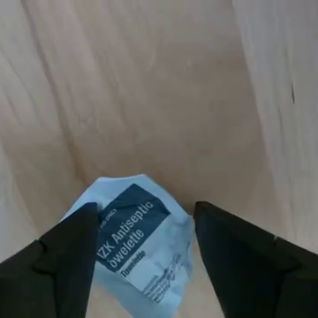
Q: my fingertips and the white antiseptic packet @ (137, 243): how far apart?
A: ~1.2 cm
